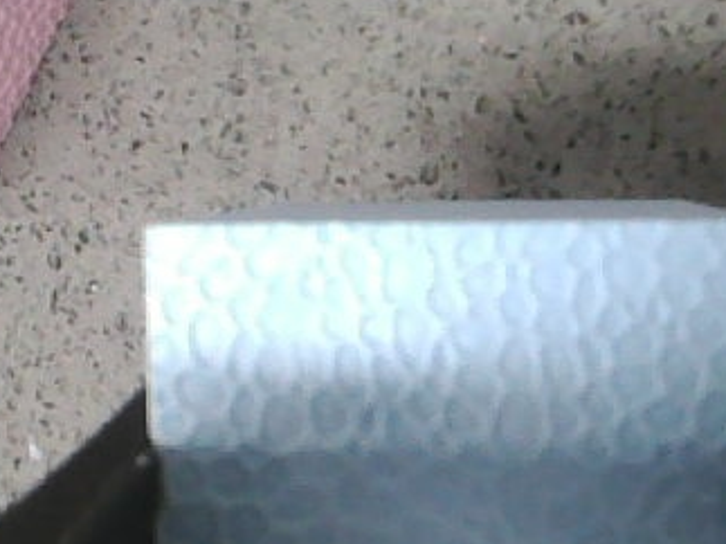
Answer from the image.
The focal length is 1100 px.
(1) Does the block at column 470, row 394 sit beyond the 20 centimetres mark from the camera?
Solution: no
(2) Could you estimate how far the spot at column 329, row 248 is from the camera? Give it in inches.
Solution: 4.0
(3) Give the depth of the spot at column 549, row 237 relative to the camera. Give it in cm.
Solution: 9.8
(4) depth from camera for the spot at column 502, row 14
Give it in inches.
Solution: 7.9
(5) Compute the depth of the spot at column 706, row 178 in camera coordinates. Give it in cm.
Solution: 19.0
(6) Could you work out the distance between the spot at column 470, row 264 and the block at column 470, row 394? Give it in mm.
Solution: 12
